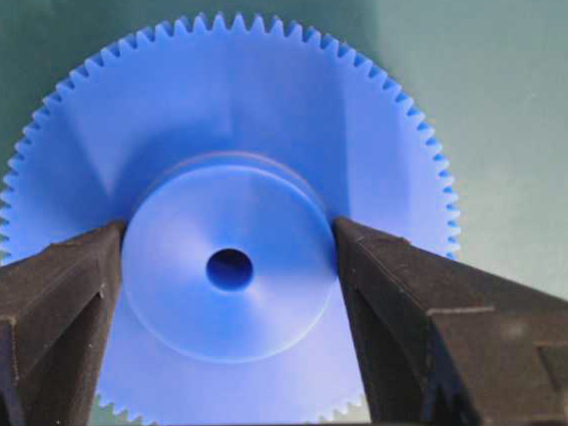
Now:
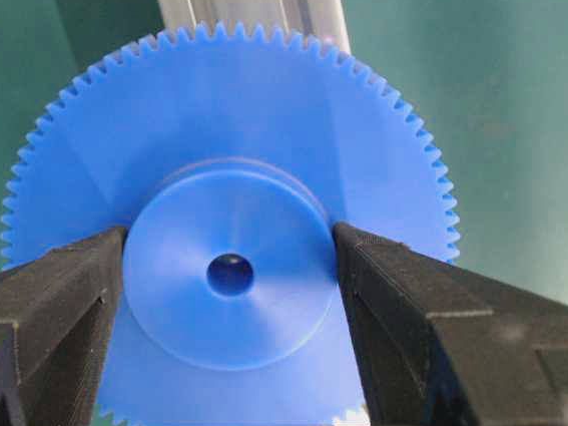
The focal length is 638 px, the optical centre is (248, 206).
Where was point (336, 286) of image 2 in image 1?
moved
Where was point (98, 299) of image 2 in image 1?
on the gripper
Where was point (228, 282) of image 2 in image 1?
moved
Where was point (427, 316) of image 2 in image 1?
on the gripper
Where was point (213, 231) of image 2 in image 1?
moved
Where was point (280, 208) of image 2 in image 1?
moved
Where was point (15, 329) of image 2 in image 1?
on the gripper
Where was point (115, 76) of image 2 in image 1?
moved
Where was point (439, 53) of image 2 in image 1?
out of view
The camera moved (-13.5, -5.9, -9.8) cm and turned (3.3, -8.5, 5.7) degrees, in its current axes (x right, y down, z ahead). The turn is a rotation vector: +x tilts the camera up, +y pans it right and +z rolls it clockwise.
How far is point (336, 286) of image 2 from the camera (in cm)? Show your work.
In image 1: it moved, so can't triangulate
Estimated depth ~ 15.3 cm
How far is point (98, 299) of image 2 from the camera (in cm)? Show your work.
In image 1: it moves with the camera, so can't triangulate
Estimated depth ~ 14.2 cm
